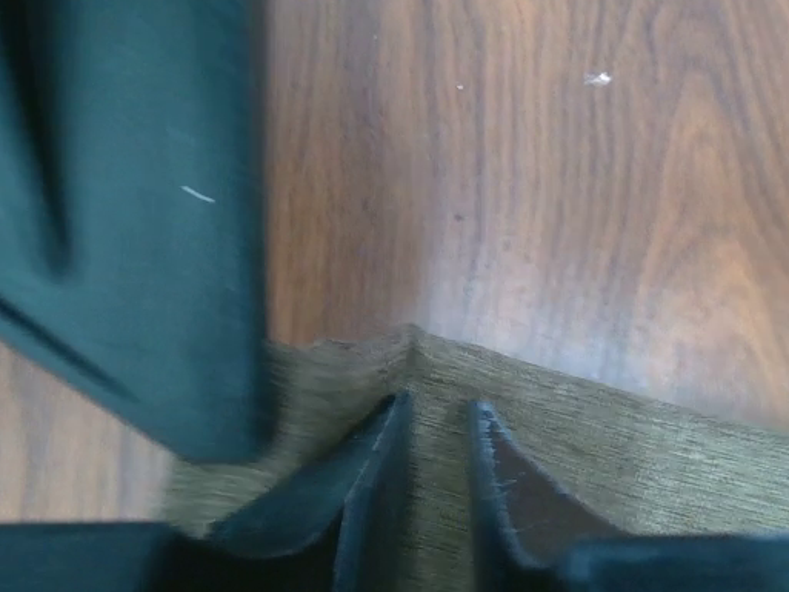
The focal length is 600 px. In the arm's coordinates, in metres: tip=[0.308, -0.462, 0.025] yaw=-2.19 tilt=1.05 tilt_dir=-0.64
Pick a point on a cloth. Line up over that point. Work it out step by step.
Cloth: at (708, 463)
Where the gripper would land: (438, 413)
Gap right in the image ≈ 0.072 m
Gap up in the image ≈ -0.014 m
Image right, in the arm's axes = (cos(yaw), sin(yaw)) = (cos(-2.19), sin(-2.19)) = (-0.580, -0.814)
Image up, in the arm's axes = (-sin(yaw), cos(yaw)) = (0.814, -0.580)
Move = gap right · image right + gap up · image up = 0.072 · (-0.580, -0.814) + (-0.014) · (0.814, -0.580) = (-0.053, -0.050) m
Goal = tip + move = (0.308, -0.462) + (-0.053, -0.050) = (0.255, -0.512) m
Length of the move = √((-0.053)² + (-0.050)²) = 0.073 m
Lined up before moving (within 0.02 m)? 0.073 ≥ 0.02, so no
